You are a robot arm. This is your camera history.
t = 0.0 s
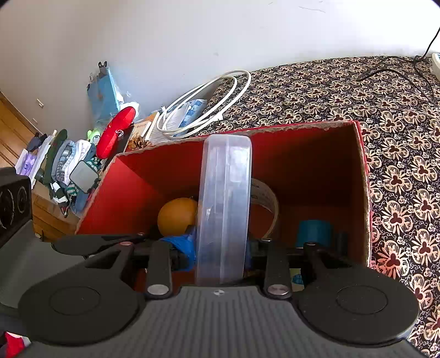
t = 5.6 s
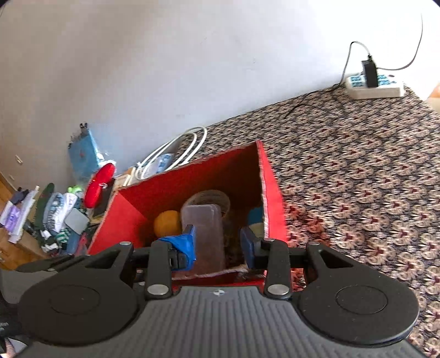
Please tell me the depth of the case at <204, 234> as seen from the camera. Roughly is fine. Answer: 26 centimeters
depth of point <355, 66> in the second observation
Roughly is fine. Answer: 46 centimeters
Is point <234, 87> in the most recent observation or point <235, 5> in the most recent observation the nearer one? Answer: point <235, 5> in the most recent observation
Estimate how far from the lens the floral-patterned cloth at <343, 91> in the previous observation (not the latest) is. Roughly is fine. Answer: 30 centimeters
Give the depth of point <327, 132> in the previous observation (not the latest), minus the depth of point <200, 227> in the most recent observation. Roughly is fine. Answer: -13 centimeters
